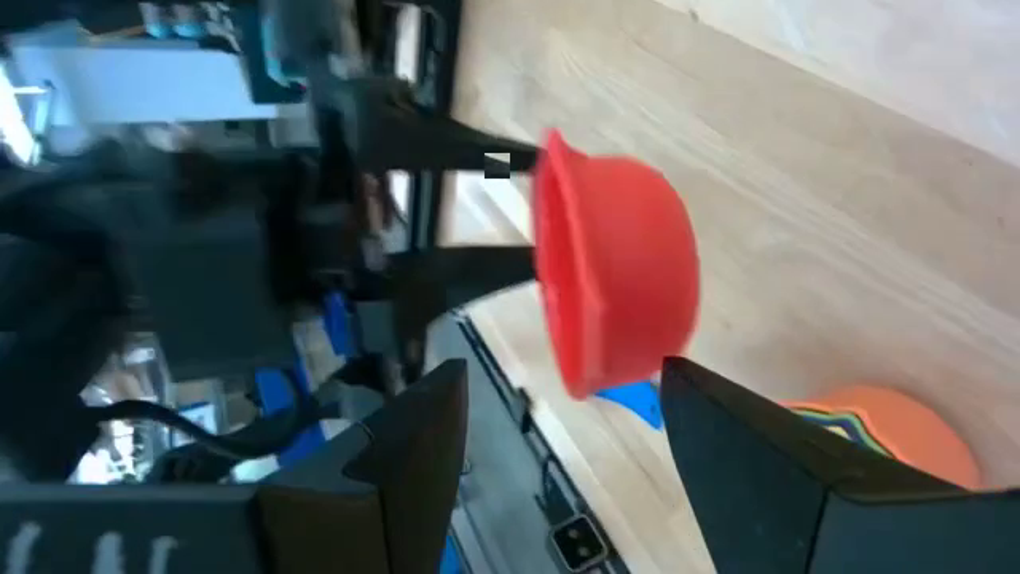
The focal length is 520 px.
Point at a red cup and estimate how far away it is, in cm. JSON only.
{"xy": [614, 231], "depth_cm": 10.5}
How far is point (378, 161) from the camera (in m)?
0.170
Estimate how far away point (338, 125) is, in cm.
17.7
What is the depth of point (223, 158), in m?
0.153
